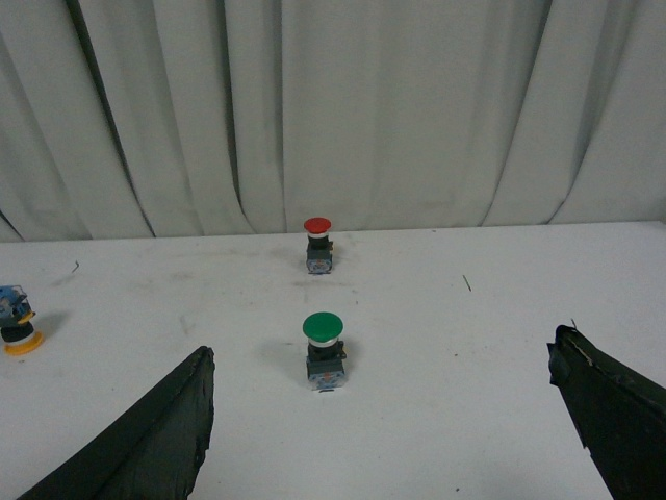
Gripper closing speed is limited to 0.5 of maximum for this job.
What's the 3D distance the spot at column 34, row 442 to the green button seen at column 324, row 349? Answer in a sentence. I get 27.9 centimetres.
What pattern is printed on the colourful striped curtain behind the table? None; the curtain is plain grey.
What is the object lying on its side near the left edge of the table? It is a push button with a yellow mushroom-shaped cap.
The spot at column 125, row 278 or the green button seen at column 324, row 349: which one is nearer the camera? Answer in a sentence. The closer one is the green button seen at column 324, row 349.
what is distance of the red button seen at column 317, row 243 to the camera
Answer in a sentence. I'd estimate 57.7 centimetres.
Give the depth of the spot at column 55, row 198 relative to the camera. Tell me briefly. 66.2 centimetres.
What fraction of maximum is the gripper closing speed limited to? 0.5 of maximum
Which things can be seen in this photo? Three push buttons with red, green and yellow caps on a white table, a pale grey curtain, and two dark gripper fingers.
